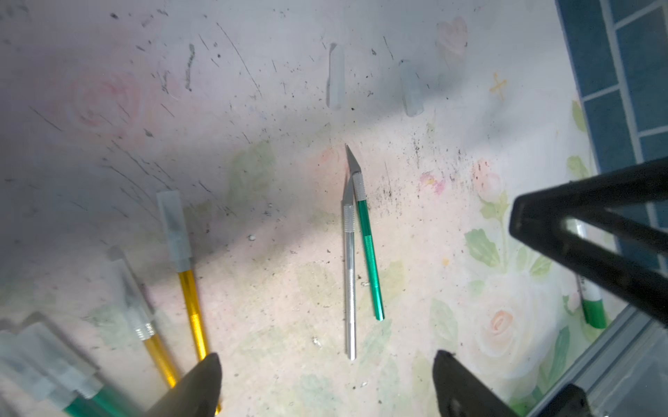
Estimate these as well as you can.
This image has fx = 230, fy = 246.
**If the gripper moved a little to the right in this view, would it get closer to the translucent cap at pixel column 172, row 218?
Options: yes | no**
no

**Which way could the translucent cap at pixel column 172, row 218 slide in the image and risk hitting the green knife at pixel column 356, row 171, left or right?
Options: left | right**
right

